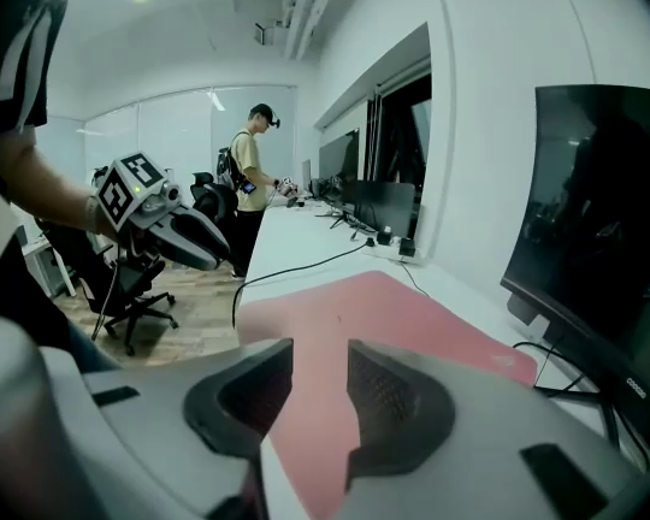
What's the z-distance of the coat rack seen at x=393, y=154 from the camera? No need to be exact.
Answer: I can't answer that: there isn't a coat rack in the photo.
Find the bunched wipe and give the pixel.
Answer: I can't tell, because I don't see any bunched wipe.
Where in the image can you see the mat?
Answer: x=380, y=314
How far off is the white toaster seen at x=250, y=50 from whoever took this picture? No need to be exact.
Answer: The camera can't see the white toaster from here.
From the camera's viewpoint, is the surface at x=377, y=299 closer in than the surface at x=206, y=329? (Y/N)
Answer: Y
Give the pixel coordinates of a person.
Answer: x=252, y=181
